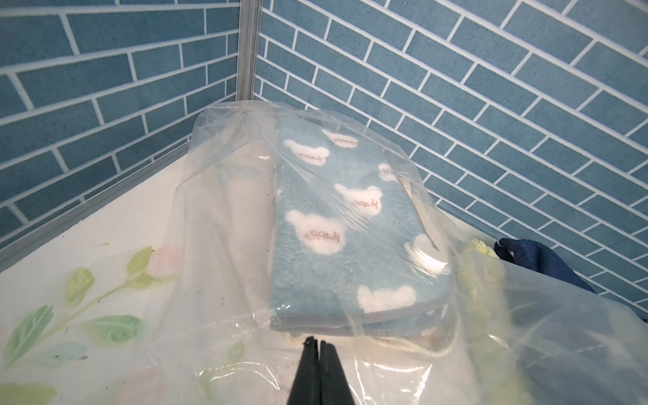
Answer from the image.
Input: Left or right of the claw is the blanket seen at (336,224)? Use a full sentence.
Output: The side of the gripper that the blanket seen at (336,224) is on is the right.
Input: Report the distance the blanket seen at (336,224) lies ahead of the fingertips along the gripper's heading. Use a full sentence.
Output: Ignoring sideways offset, the blanket seen at (336,224) is ahead of the fingertips along the approach axis by 178 millimeters.
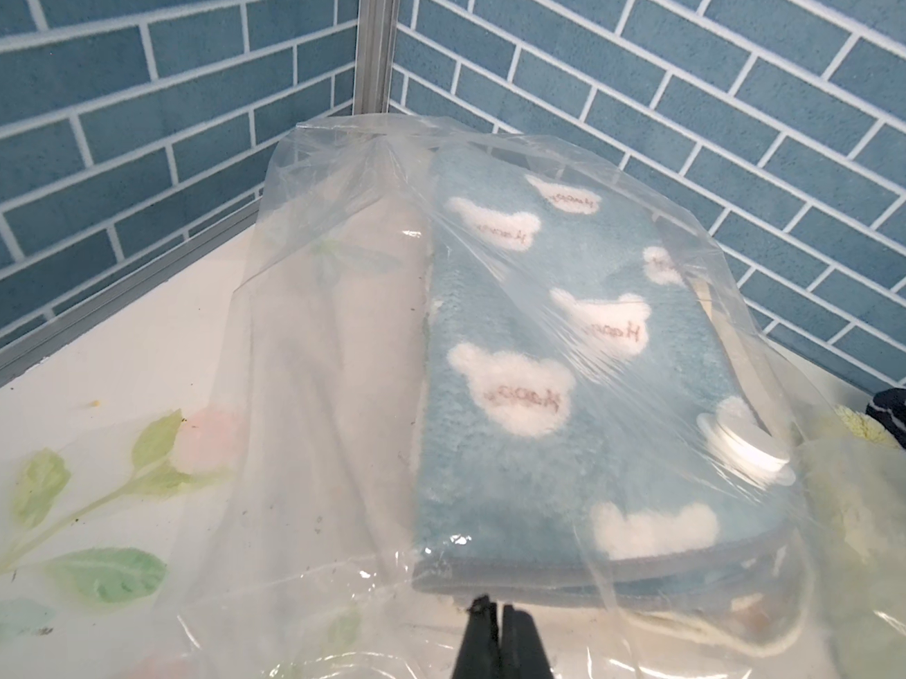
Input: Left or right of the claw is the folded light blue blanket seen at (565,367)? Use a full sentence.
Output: The side of the gripper that the folded light blue blanket seen at (565,367) is on is the right.
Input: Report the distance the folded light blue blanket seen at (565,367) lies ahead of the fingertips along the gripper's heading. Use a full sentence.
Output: Ignoring sideways offset, the folded light blue blanket seen at (565,367) is ahead of the fingertips along the approach axis by 177 millimeters.
